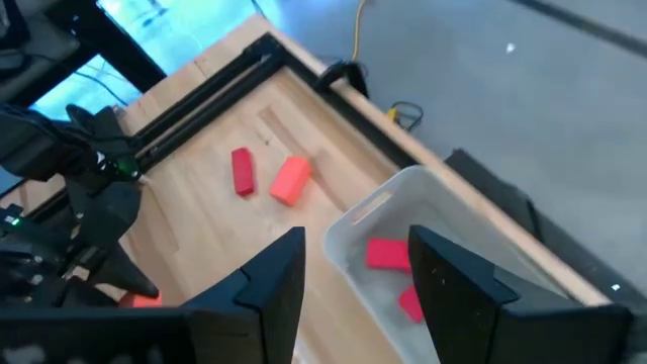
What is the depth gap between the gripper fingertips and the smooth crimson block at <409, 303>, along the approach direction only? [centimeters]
Roughly 18.8cm.
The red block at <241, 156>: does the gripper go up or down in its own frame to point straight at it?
You'd move down.
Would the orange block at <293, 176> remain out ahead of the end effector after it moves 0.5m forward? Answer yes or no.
no
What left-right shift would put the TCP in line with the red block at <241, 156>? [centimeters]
Approximately 14.5cm left.
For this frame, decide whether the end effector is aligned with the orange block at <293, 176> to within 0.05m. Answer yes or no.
no
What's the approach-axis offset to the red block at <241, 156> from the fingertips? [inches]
15.1in or so.
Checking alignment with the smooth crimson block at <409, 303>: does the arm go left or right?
The answer is right.
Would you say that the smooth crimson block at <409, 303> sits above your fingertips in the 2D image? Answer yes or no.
No.
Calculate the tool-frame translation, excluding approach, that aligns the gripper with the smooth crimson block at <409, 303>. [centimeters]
Shift 7.5cm right and 18.9cm down.
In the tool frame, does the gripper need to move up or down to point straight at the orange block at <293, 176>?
It's down in the gripper's frame.
